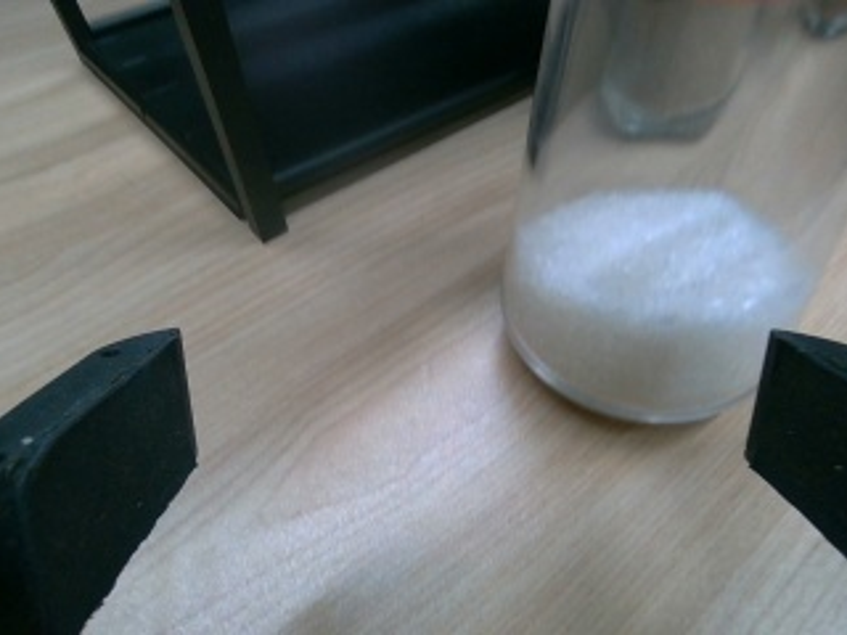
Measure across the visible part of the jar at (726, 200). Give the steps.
Real span ≈ 6.0 cm
Edge pixels: (525, 166), (843, 220)
Apparent span = √((843 - 525)² + (220 - 166)²) = 323 px
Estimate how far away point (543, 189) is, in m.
0.12
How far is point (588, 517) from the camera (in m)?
0.12
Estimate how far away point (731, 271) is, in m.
0.11
